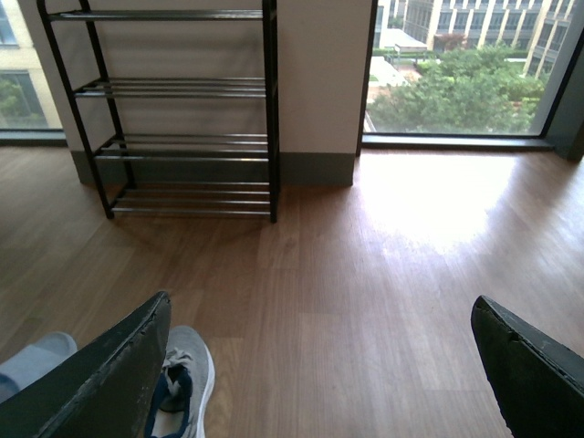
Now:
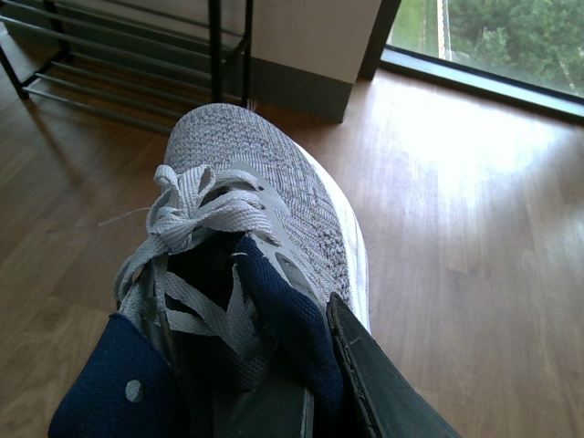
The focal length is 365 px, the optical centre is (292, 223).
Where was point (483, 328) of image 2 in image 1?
hidden
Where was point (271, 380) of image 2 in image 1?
on the gripper
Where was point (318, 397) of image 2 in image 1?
on the gripper
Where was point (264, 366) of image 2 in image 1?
on the gripper
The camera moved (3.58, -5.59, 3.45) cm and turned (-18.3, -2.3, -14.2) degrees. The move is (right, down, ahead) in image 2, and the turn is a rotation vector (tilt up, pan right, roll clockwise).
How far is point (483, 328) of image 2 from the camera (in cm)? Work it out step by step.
Match in image 1: hidden, so can't triangulate
Depth by eye ≈ 68.4 cm
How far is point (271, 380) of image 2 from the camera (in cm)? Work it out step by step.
Match in image 1: it moves with the camera, so can't triangulate
Depth by eye ≈ 6.5 cm
